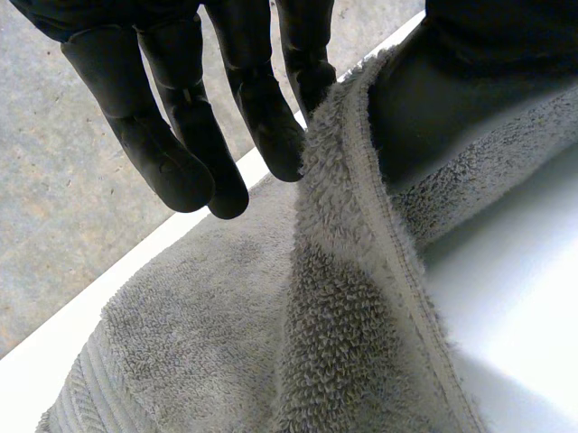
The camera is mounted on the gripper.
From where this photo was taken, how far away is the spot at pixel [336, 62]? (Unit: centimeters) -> Somewhere near 80.4 cm.
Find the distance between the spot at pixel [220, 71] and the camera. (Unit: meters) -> 0.678 m or so.
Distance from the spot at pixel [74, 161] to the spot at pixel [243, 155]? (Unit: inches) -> That's roughly 11.8 in.
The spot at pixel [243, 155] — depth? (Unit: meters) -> Around 0.724 m.
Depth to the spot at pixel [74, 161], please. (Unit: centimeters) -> Roughly 58.2 cm from the viewpoint.
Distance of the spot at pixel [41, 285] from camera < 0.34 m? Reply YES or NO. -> NO.
